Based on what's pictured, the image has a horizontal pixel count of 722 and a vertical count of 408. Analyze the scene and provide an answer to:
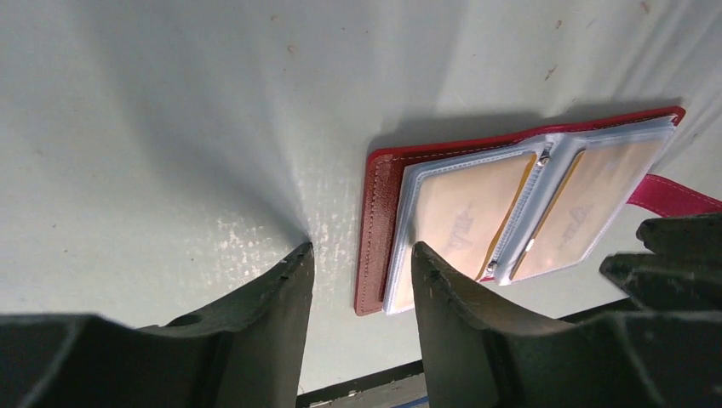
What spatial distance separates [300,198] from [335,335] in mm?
107

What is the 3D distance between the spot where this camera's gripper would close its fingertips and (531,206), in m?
0.085

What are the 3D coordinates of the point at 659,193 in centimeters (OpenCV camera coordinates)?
(16.3, -0.6, 19.9)

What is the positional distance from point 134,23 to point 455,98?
0.093 meters

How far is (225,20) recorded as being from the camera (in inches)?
3.43

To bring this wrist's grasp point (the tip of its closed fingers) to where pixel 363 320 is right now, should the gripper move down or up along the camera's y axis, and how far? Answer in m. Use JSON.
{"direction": "down", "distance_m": 0.046}

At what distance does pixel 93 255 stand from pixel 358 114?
9.8 cm

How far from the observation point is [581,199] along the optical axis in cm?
17.5

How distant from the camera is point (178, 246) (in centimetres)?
12.7

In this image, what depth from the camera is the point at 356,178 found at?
134 millimetres

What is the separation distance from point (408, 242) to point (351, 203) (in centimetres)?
3.2

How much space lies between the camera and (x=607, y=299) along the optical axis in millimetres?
332

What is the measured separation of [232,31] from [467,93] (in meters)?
0.077

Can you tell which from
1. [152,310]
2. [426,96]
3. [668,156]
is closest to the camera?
[426,96]

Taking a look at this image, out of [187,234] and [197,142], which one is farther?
[187,234]

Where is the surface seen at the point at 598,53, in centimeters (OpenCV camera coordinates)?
(8.6, -5.5, 13.3)

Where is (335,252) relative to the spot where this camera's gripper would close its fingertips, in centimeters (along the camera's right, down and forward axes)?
(-1.1, 0.1, 0.9)

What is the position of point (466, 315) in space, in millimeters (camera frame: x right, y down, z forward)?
(21, 23, 75)

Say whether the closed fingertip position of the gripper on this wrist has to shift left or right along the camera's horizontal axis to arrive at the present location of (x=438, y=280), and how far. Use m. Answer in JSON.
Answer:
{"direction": "right", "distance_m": 0.022}

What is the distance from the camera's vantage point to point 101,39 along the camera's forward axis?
0.081m

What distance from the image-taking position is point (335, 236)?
5.95 inches

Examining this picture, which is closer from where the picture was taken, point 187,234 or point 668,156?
point 187,234

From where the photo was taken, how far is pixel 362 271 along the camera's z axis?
6.60 inches

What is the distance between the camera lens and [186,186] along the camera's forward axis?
4.45 inches

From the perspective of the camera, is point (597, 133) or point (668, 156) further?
point (668, 156)

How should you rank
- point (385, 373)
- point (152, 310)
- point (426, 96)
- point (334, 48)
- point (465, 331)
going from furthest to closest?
point (385, 373)
point (152, 310)
point (426, 96)
point (334, 48)
point (465, 331)

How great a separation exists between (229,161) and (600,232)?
0.202 m
